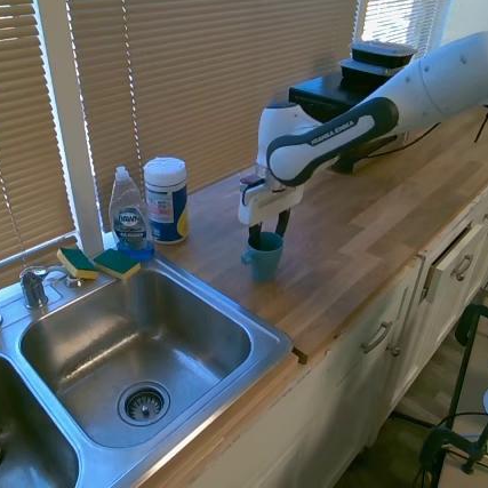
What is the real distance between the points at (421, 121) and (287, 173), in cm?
23.6
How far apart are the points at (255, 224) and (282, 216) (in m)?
0.107
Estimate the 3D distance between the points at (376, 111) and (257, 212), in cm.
34.8
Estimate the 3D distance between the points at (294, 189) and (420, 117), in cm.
37.9
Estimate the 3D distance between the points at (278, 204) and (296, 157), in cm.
23.0
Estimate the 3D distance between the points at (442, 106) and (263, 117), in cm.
34.7
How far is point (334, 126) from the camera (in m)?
0.786
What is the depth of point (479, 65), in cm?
66.4
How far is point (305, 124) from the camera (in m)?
0.922
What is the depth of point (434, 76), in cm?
70.3
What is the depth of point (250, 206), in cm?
98.3
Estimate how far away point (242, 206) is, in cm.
99.7
